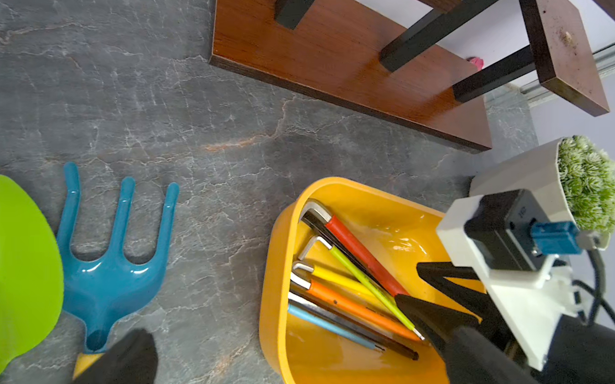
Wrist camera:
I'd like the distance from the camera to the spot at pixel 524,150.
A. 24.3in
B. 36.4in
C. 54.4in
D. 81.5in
A
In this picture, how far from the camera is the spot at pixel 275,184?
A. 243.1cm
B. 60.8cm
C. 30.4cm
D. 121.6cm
C
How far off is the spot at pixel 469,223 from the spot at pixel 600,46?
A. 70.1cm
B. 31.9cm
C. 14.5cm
A
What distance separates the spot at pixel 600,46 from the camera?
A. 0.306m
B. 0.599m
B
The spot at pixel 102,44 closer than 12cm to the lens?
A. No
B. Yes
A
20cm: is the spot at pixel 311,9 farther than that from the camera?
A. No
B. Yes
B
